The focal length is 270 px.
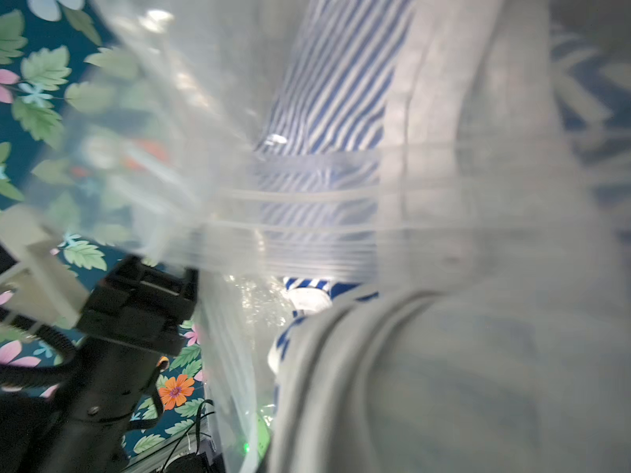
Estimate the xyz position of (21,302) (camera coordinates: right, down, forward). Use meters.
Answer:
(-0.192, 0.040, 0.164)

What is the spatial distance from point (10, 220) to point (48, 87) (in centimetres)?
39.0

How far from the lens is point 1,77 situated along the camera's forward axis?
370 millimetres

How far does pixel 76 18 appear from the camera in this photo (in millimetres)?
402

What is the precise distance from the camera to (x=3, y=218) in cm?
16.7

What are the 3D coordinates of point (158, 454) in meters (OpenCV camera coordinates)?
(-0.407, 0.523, 0.673)

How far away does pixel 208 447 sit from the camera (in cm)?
42.5

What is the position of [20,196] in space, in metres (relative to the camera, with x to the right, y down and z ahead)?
(-0.490, -0.062, 0.415)

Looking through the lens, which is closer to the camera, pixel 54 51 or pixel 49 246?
pixel 49 246

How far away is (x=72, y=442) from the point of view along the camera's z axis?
16.5 cm

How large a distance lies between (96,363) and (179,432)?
0.712m

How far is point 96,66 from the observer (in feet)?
1.420

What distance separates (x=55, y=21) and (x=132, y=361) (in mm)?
525

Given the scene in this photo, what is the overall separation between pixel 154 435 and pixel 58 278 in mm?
701

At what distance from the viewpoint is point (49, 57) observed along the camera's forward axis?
1.297 feet

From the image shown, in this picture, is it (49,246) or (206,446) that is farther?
(206,446)

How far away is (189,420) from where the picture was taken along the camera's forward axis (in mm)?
722

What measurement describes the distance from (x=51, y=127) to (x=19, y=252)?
0.399 meters

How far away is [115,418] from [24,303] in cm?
9.4

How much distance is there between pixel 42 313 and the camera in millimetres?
171
